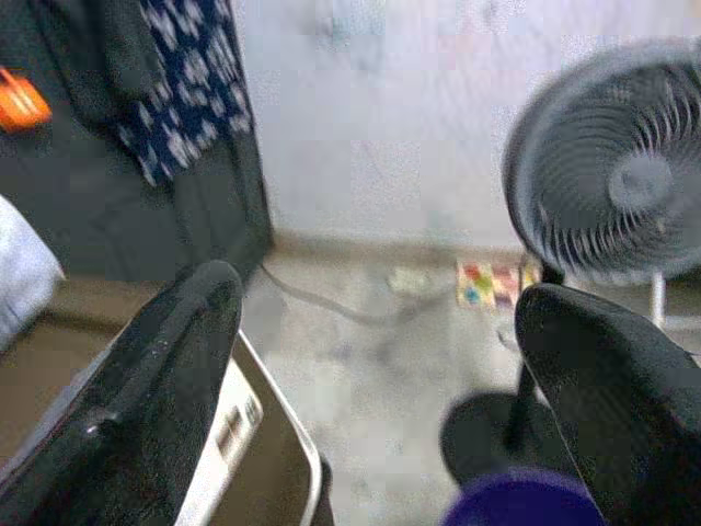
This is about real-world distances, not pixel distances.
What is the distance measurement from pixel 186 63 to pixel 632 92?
2.719ft

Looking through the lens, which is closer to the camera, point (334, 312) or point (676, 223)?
point (676, 223)

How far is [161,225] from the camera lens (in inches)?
37.26

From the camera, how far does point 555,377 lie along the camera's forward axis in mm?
87

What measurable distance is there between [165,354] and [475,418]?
3.294 ft

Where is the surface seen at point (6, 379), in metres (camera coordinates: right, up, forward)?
(-0.223, -0.074, 0.282)

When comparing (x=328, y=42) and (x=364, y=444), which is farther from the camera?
(x=328, y=42)

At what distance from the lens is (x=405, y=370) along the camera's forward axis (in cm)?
110.1

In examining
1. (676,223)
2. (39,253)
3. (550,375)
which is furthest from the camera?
(676,223)

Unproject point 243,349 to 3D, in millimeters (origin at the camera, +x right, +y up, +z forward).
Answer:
(-78, -61, 316)

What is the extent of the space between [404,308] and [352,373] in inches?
10.84

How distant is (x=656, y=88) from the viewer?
0.455m

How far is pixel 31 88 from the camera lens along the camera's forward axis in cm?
61.2

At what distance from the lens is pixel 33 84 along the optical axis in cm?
64.9

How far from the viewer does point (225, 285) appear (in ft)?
0.297

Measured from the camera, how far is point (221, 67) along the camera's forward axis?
0.982m

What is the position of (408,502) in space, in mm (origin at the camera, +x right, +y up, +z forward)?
(109, -466, 856)

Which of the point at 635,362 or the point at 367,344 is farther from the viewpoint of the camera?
the point at 367,344

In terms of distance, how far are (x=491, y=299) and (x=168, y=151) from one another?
94.1 cm

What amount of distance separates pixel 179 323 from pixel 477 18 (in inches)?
47.88

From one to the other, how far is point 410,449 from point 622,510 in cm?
94.6

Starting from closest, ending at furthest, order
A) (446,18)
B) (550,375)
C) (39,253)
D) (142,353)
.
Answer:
(142,353) < (550,375) < (39,253) < (446,18)

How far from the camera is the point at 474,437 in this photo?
0.930 meters
